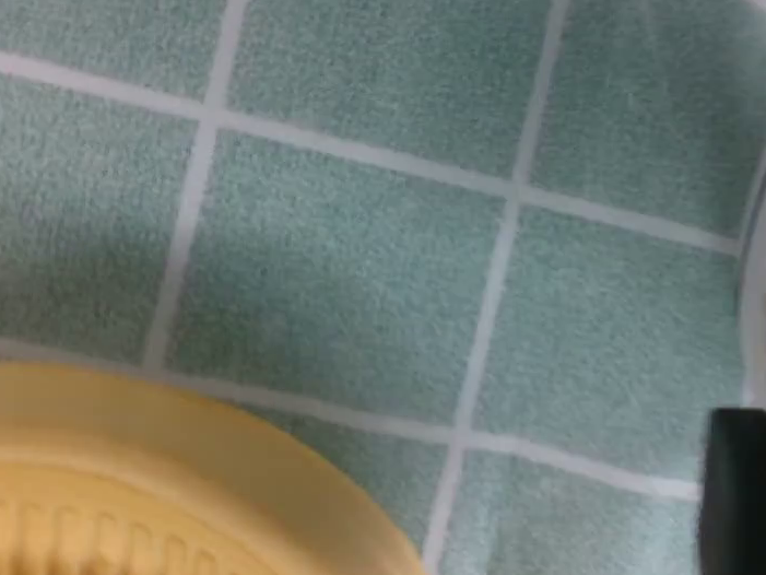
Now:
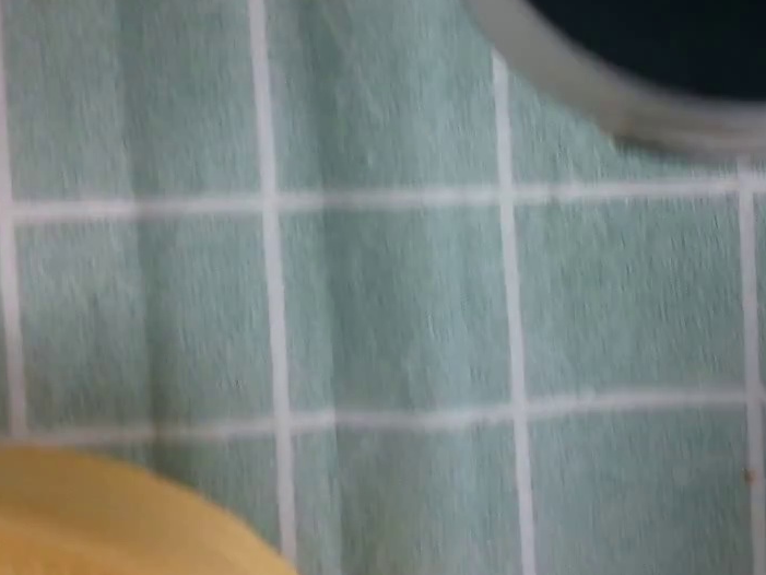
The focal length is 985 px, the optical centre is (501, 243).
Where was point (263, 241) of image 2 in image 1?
[497, 227]
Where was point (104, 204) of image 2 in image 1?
[328, 140]
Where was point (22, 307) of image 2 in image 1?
[199, 224]
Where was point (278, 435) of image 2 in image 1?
[451, 450]
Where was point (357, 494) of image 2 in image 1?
[513, 545]
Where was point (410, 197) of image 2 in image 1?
[672, 225]
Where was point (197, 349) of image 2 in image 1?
[387, 330]
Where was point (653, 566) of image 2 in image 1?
out of view
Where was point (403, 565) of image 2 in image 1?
out of view
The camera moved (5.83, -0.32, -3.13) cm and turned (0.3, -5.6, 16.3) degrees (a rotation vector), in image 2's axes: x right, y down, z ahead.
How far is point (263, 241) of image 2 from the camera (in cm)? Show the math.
Match in image 1: (497, 227)
Lens distortion: small
Corrected for the turn = (497, 227) rotated by (-0.3, 5.6, -16.3) degrees = (589, 220)
Disparity in x = 589 − 263 = 326 px
Pixels from centre = 589 − 501 = 88 px
Depth = (focal length × move right − pixels from centre × move ahead) ÷ disparity = (985 × 5.83 − 88 × (-3.13)) ÷ 326 = (5742.55 − (-275.44)) ÷ 326 = 6017.99 ÷ 326 = 18.5 cm
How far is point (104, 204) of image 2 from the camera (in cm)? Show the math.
Match in image 1: (328, 140)
Lens distortion: small
Corrected for the turn = (328, 140) rotated by (-0.3, 5.6, -16.3) degrees = (404, 185)
Disparity in x = 404 − 104 = 300 px
Pixels from centre = 404 − 501 = -97 px
Depth = (focal length × move right − pixels from centre × move ahead) ÷ disparity = (985 × 5.83 − (-97) × (-3.13)) ÷ 300 = (5742.55 − 303.61) ÷ 300 = 5438.94 ÷ 300 = 18.1 cm
